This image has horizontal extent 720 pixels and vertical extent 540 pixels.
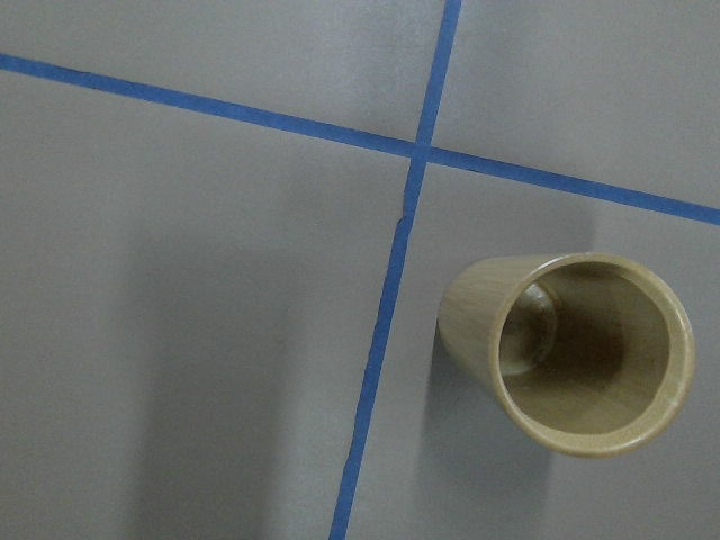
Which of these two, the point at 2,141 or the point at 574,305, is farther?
the point at 2,141

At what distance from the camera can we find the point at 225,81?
0.33m

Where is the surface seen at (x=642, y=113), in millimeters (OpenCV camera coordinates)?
(184, -101, 339)

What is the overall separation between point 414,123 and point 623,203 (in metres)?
0.15

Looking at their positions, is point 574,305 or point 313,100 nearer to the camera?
point 574,305

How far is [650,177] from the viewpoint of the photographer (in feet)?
1.11

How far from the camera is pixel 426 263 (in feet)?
1.10

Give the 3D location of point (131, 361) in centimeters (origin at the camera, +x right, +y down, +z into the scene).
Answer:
(-14.7, 6.0, 33.2)

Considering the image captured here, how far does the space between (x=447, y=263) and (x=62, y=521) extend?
297 millimetres

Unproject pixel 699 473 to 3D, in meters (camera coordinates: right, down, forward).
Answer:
(0.222, 0.135, 0.340)

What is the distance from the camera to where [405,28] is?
0.34 metres

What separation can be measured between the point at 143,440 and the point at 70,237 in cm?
13.7

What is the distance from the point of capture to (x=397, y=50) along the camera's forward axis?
0.34 metres

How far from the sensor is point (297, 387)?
335 mm

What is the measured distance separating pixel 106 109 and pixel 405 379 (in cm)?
25.8

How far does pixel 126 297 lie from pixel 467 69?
264 millimetres

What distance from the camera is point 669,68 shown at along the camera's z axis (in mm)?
339

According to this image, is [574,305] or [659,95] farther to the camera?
[659,95]

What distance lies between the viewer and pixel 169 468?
33.3 cm

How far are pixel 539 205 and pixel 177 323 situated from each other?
0.24 metres

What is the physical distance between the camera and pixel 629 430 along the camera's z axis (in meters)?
0.22
